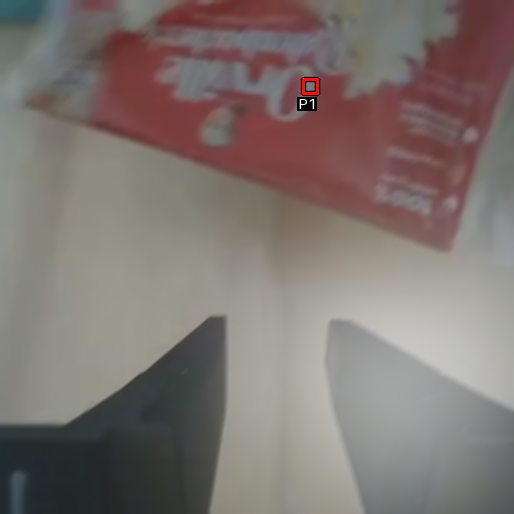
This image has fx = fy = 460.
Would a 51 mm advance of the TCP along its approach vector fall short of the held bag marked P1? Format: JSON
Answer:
{"answer": false}
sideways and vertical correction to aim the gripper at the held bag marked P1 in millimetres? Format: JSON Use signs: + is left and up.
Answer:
{"left_mm": -9, "up_mm": 57}
